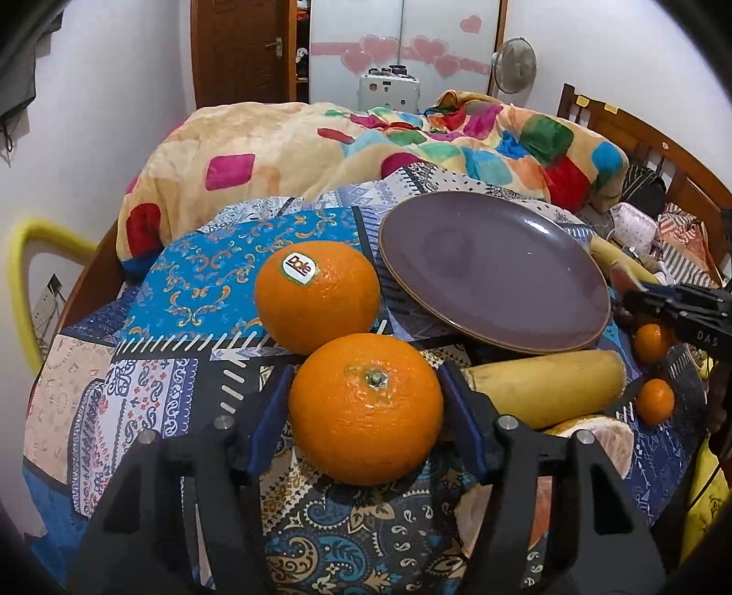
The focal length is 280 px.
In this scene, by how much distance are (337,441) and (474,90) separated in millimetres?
2367

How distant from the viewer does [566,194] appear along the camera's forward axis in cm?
50.0

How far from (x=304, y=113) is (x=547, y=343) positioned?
0.826m

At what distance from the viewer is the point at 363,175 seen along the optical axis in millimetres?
405

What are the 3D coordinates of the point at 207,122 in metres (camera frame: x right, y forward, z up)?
(-0.364, 0.475, 0.393)

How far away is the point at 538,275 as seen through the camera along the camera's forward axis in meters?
0.201

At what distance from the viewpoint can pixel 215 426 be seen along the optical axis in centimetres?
6.8

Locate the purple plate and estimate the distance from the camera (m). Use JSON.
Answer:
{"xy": [494, 270], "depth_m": 0.203}

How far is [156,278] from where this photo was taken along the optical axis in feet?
0.644

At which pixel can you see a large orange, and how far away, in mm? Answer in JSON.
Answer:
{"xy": [366, 410], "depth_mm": 85}

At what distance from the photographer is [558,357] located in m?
0.115

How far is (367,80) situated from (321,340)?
1.716m

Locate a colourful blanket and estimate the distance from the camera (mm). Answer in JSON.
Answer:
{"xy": [366, 142], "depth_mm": 436}

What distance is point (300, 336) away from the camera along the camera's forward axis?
0.399 ft

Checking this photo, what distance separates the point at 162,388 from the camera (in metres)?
0.127

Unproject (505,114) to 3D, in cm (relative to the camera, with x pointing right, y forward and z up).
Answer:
(41.0, 63.3, 53.5)

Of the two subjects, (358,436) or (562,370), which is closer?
(358,436)

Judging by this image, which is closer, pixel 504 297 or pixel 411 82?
pixel 504 297

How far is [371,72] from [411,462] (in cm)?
185.7

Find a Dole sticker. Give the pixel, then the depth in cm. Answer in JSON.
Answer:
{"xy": [299, 267], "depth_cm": 12.0}

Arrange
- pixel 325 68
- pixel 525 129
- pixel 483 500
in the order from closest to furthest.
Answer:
pixel 483 500
pixel 525 129
pixel 325 68
